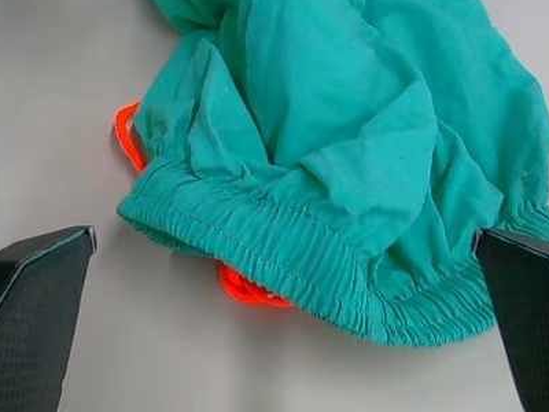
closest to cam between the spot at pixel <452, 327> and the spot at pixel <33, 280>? the spot at pixel <33, 280>
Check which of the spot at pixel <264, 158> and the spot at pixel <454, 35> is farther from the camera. the spot at pixel <454, 35>
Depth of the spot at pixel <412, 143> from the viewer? 18 cm
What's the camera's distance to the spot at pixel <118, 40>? 28 cm
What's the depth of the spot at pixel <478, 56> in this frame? 26 cm
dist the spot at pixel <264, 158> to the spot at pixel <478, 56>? 13 cm
